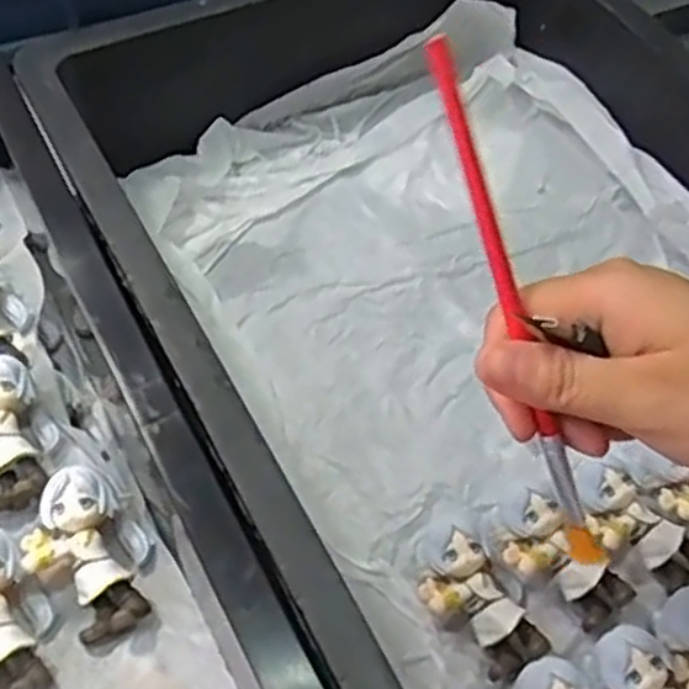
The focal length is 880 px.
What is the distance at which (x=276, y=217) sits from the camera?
0.479 metres

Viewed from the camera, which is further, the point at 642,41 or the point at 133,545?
the point at 642,41

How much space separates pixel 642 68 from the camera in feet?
1.512

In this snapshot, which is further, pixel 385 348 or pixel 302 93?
pixel 302 93

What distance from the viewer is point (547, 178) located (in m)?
0.504

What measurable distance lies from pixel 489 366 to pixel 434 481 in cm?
15.1

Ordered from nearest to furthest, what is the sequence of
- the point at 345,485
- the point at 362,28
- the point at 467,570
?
the point at 467,570 < the point at 345,485 < the point at 362,28

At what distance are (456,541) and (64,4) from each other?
398 mm

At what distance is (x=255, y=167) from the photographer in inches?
19.52

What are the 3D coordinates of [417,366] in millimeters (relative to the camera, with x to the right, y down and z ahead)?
(35, 11, 429)

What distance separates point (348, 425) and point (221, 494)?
0.406ft

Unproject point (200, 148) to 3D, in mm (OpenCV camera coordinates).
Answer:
(-83, -112, 495)

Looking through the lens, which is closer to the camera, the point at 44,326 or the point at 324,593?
the point at 324,593

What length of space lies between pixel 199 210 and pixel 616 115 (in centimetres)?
23.7

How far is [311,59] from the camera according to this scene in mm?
501

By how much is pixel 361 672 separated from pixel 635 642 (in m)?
0.125

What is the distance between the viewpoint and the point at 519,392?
0.256m

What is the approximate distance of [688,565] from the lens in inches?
14.59

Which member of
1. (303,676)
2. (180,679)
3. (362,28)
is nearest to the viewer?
(303,676)

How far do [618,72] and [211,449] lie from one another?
0.323 m

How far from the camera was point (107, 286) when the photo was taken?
0.343 m

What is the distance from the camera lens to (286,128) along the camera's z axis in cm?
51.9

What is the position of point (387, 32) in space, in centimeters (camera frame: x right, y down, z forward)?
(2.6, -18.6, 51.4)
